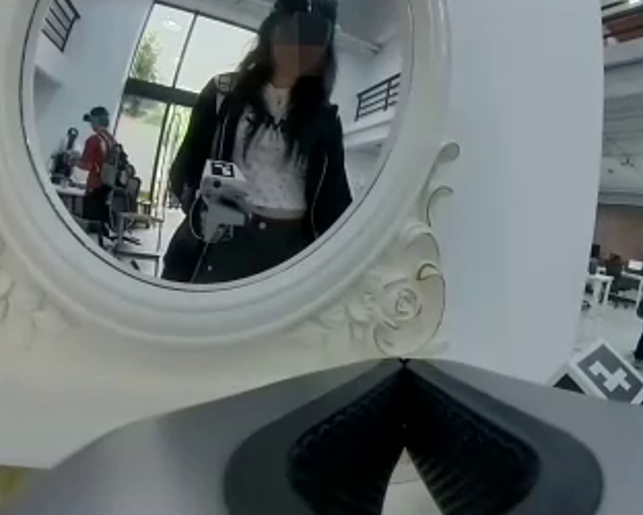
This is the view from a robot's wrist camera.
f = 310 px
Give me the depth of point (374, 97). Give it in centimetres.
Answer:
About 36.0 centimetres.
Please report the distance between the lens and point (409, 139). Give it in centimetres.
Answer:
Maybe 36.1 centimetres.
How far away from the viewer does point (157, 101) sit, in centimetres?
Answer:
Roughly 30.1 centimetres from the viewpoint.
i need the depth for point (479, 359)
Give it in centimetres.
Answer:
50.2 centimetres, roughly.
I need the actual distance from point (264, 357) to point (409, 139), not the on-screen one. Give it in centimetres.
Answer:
The distance is about 31.5 centimetres.
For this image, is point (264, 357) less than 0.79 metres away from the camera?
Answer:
yep
